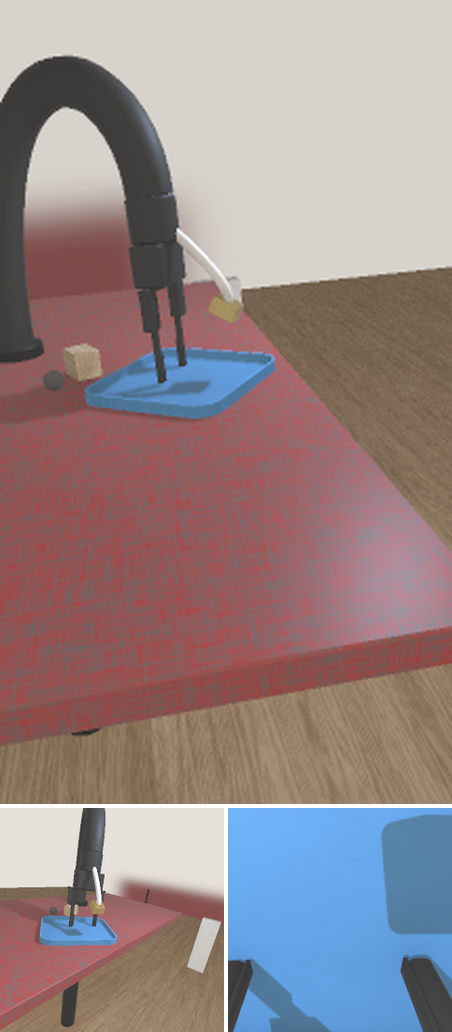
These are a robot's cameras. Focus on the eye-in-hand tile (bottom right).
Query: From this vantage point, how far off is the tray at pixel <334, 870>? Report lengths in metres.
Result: Maybe 0.086 metres.
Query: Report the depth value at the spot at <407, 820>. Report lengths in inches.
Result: I'd estimate 3.1 inches.
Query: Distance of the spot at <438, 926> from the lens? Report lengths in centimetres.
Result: 10.6 centimetres, roughly.
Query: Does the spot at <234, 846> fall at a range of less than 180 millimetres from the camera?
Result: Yep.
